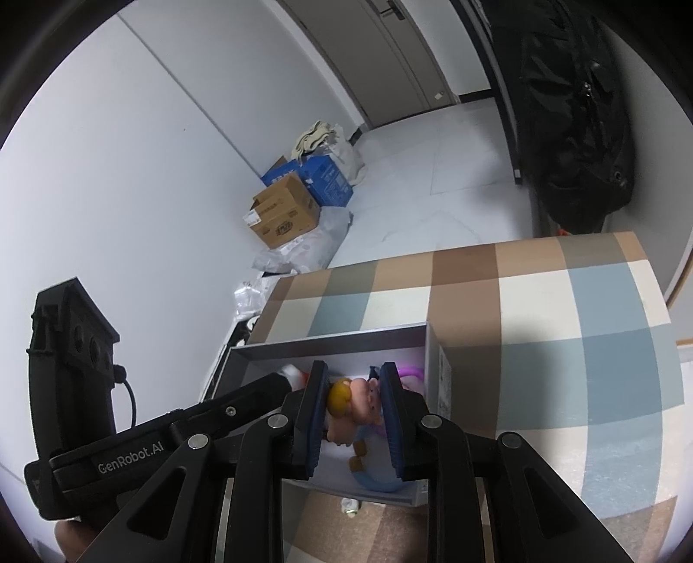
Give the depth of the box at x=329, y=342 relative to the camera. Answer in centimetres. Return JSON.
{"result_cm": 17.8}

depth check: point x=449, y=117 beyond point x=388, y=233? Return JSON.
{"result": true}

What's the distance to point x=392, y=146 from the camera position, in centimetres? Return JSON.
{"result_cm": 158.1}

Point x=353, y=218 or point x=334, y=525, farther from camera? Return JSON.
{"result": "point x=353, y=218"}

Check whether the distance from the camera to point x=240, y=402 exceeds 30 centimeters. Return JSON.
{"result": false}

